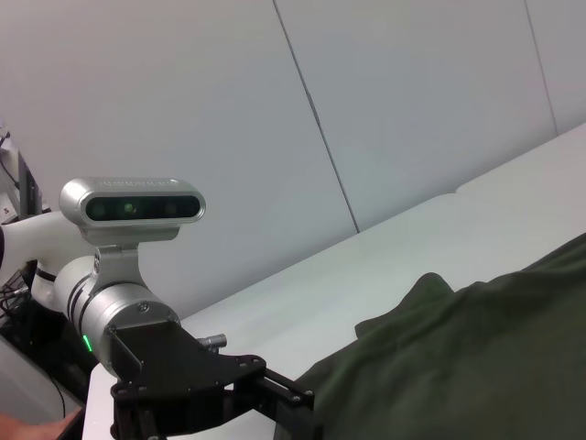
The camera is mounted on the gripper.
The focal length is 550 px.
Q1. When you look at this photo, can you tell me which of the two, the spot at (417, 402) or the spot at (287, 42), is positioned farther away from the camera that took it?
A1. the spot at (287, 42)

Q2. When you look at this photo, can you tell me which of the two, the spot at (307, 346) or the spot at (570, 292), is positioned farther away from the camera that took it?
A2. the spot at (307, 346)

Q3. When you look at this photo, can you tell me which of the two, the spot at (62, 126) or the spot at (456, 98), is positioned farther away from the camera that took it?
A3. the spot at (456, 98)

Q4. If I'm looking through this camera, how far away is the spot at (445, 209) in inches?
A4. approx. 32.0 inches

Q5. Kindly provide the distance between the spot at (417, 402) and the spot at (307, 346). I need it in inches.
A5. approx. 7.1 inches

